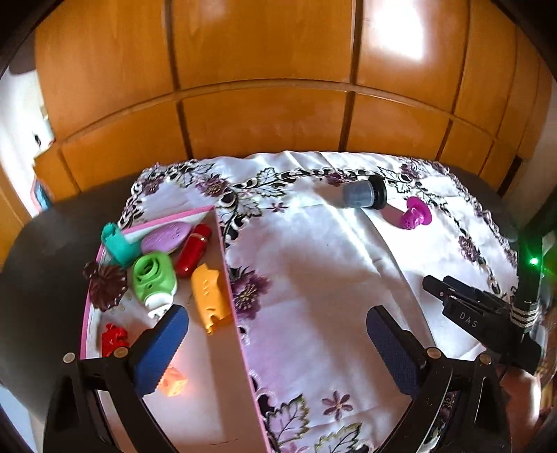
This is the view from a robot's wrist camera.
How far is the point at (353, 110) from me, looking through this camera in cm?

41.9 cm

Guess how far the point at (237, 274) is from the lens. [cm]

24.5 cm

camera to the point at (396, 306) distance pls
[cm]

21.4 cm

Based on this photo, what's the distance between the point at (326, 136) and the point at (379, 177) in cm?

24.1 cm

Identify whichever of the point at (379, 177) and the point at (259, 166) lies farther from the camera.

the point at (259, 166)

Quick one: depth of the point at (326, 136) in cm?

47.2 cm

